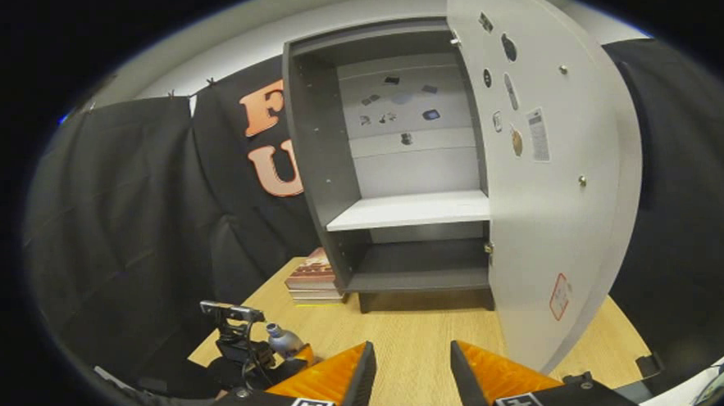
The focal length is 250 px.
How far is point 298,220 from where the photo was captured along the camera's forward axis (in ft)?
3.966

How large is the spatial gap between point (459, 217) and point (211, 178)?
1.154 m

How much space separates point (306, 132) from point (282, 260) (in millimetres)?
972

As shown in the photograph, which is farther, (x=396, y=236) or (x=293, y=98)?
(x=396, y=236)

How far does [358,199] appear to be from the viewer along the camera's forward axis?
2.850 ft

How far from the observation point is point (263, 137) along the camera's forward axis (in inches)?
42.21

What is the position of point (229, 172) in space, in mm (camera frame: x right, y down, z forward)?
(-663, -216, 1078)

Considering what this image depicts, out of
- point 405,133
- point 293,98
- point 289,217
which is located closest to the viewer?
point 293,98

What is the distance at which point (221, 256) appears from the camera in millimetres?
1268

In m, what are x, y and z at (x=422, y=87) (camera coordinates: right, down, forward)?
(0.177, -0.474, 0.743)

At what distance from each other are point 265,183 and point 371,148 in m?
0.587

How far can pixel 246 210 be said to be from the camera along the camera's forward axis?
1.186 m

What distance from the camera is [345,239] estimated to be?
0.705 m

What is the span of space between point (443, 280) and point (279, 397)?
2.015ft

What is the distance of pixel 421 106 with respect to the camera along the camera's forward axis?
0.770 meters

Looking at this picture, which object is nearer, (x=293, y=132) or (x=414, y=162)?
(x=293, y=132)

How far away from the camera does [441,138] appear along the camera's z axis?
78.9cm

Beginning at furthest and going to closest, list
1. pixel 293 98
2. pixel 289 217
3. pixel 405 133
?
pixel 289 217 → pixel 405 133 → pixel 293 98

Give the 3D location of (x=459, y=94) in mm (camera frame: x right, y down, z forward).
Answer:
(300, -452, 723)

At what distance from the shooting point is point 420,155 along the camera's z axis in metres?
0.824

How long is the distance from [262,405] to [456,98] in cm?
91.0

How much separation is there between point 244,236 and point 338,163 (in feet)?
2.752
